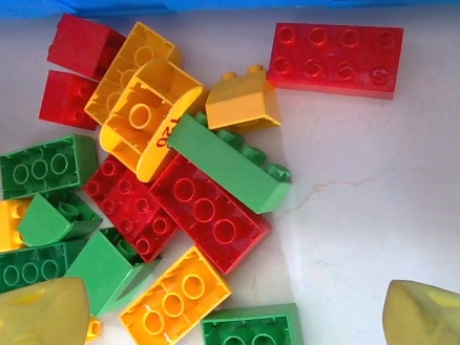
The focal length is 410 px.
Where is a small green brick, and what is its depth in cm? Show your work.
Location: (57, 165)
Edges: (1, 173), (96, 157)
Apparent size = sqrt((96 - 1)^2 + (173 - 157)^2) = 96 px
Real size: about 6.6 cm
Distance = focal length * real size / apparent size = 410 * 6.6 / 96 = 28.2 cm
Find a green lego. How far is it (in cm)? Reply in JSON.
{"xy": [220, 152], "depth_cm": 20.9}
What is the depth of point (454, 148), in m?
0.200
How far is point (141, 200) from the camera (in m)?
0.234
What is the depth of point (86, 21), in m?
0.246
